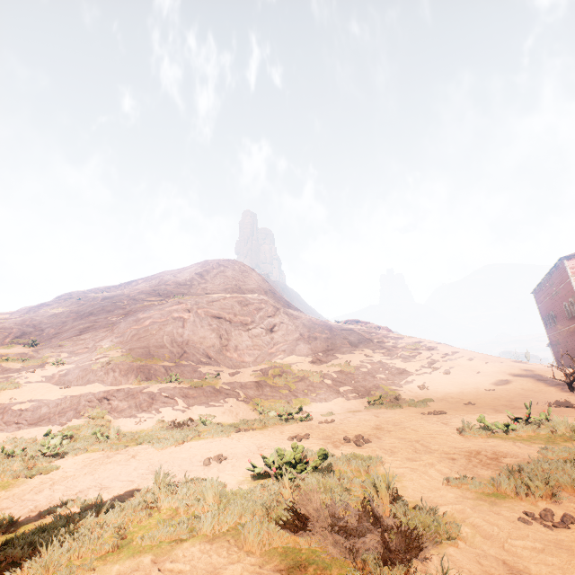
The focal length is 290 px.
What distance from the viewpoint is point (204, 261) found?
46438mm

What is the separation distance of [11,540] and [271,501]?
3075 millimetres

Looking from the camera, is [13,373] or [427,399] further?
[13,373]

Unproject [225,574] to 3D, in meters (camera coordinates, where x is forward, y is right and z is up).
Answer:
(2.35, -0.51, -2.34)

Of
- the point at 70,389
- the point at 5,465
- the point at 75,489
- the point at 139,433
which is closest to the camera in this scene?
the point at 75,489

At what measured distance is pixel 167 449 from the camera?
308 inches

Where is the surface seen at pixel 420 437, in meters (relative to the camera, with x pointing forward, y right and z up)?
(7.29, 3.36, -3.79)

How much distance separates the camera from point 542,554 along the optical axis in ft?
7.91

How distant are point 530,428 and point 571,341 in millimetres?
33723

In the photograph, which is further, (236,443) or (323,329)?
(323,329)

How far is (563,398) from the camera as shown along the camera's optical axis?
11914mm

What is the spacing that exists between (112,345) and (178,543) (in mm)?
20146

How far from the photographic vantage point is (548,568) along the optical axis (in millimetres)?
2273

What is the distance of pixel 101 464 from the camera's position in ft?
22.0

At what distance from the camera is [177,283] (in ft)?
128

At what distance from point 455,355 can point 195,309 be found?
840 inches

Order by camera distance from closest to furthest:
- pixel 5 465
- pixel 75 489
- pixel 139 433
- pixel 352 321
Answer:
1. pixel 75 489
2. pixel 5 465
3. pixel 139 433
4. pixel 352 321

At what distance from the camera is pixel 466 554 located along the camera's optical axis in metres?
2.51

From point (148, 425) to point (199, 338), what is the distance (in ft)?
36.3

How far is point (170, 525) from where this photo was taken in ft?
11.3

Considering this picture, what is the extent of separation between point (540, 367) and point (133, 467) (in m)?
22.7

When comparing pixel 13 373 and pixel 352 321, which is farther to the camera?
pixel 352 321

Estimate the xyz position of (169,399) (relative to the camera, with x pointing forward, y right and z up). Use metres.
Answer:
(13.55, -5.57, -5.27)
